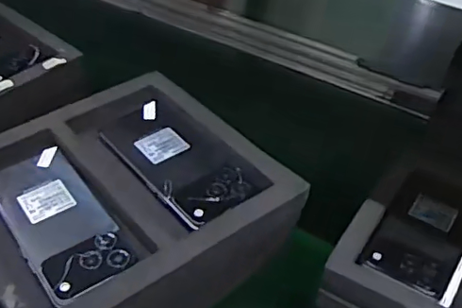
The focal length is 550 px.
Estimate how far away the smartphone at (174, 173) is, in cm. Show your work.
Edges: (133, 111), (233, 207)
Real size parallel to the image plane ≈ 12.3 cm
Size in the image = √((233 - 133)² + (207 - 111)²) = 139 px
Depth = focal length · real size / size in the image = 550 · 12.3 / 139 = 48.7 cm
